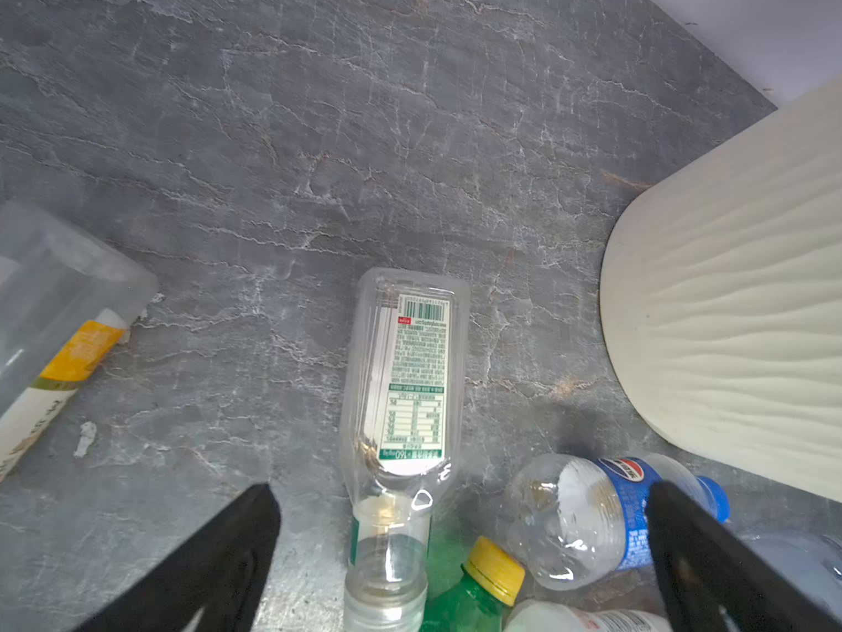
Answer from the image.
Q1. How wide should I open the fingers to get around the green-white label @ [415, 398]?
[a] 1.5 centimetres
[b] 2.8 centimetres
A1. [b] 2.8 centimetres

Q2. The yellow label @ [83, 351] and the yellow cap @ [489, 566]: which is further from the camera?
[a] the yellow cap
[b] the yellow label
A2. [a] the yellow cap

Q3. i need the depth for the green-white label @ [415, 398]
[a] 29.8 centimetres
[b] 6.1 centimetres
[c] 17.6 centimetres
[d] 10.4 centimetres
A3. [c] 17.6 centimetres

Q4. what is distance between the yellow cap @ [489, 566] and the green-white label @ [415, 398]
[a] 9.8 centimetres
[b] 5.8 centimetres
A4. [a] 9.8 centimetres

